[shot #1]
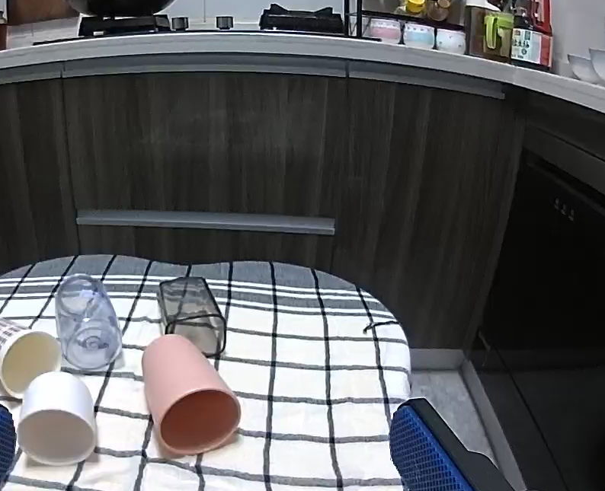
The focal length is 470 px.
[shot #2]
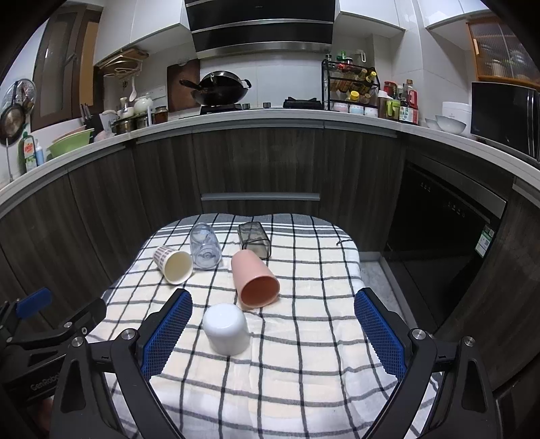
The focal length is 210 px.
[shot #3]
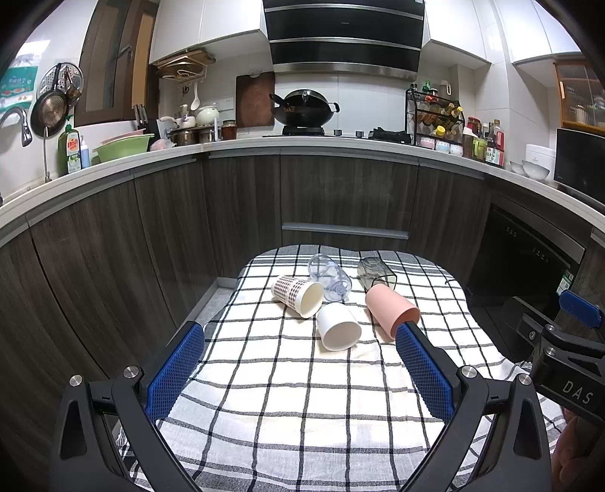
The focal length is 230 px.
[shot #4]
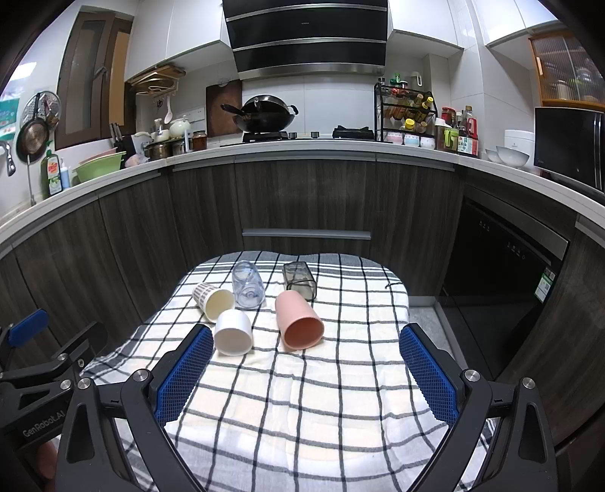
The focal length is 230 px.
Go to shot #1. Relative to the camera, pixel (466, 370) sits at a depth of 118.6 centimeters.
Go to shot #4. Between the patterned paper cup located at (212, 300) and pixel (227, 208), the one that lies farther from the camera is pixel (227, 208).
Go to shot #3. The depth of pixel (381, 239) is 102.1 centimeters.
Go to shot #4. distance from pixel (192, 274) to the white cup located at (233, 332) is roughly 34.7 centimeters
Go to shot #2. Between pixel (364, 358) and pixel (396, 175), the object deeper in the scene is pixel (396, 175).
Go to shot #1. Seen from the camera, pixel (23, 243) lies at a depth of 100.9 centimeters.
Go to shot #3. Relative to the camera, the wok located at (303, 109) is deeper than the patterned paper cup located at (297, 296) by 52.5 centimeters.
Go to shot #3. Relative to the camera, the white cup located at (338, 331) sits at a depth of 35.7 centimeters.
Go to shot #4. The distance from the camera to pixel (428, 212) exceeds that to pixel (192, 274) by 28.7 centimeters.
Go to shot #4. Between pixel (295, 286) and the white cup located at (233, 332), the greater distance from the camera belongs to pixel (295, 286).
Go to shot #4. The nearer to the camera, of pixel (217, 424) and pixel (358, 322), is pixel (217, 424).
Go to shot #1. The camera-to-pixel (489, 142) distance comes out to 97.3 centimeters.
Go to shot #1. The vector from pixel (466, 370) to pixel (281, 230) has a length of 62.9 centimeters.
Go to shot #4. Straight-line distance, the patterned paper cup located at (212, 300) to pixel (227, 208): 69.3 centimeters.
